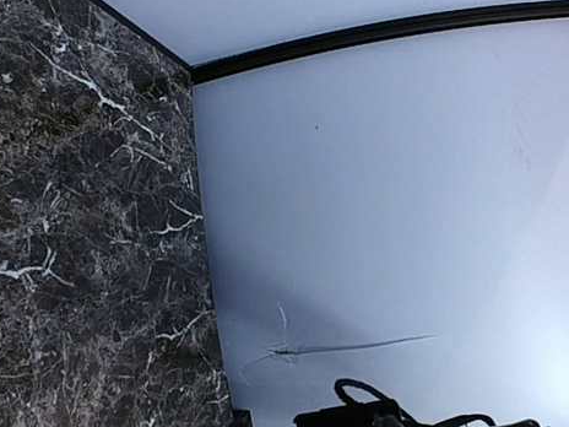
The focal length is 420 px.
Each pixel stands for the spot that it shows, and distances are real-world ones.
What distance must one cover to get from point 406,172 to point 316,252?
22.7 cm

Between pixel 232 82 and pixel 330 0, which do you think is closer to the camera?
pixel 330 0

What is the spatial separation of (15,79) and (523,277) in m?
0.835

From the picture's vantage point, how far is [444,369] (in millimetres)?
713

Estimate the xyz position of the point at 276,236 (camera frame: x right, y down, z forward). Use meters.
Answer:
(-0.016, 0.044, 0.822)

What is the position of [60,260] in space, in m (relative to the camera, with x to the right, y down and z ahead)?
(-0.249, 0.052, 0.421)

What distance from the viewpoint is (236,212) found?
2.789ft

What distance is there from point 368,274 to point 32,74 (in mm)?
635

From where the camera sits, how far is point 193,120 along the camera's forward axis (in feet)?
2.643

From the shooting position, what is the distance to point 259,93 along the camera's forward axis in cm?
85.9

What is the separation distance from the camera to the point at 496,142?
71.7 cm

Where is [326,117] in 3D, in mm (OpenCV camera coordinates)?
(83, -190, 813)

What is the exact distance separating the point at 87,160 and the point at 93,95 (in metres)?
0.093

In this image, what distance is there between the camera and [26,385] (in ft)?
1.101

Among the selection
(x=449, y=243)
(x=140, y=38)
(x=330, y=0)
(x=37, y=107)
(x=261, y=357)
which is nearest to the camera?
(x=37, y=107)

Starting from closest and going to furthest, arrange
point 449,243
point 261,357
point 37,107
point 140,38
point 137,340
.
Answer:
point 37,107
point 137,340
point 140,38
point 449,243
point 261,357

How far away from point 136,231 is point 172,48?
398 mm

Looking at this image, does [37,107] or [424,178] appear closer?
[37,107]

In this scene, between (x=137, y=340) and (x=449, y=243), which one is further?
(x=449, y=243)

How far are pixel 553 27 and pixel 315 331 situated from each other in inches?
31.23

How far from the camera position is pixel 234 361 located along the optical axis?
831 mm

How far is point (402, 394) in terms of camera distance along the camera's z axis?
2.402 feet

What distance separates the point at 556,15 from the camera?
2.209ft
